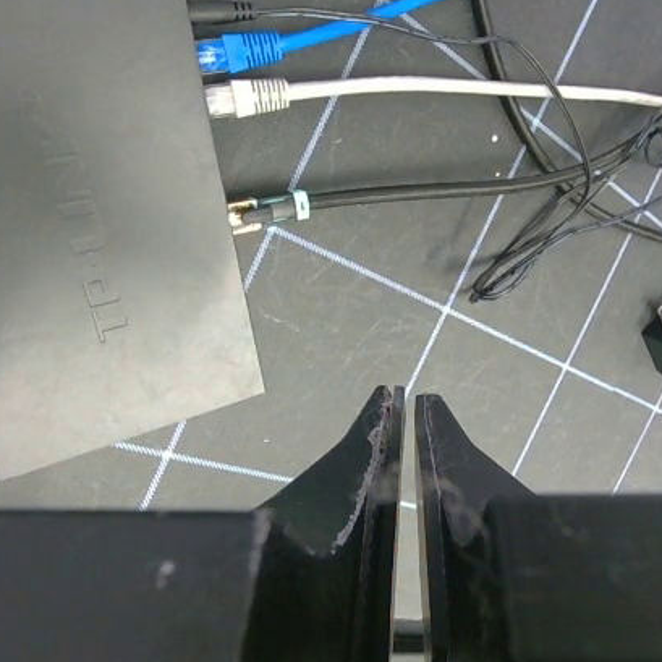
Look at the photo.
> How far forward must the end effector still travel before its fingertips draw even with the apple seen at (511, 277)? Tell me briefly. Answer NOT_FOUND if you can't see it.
NOT_FOUND
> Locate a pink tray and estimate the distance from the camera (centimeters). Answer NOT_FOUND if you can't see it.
NOT_FOUND
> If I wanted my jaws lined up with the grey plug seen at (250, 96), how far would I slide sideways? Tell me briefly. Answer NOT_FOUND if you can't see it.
That's 5.9 cm to the left.
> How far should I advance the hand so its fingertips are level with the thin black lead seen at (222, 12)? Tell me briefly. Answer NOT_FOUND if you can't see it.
About 14.4 cm.
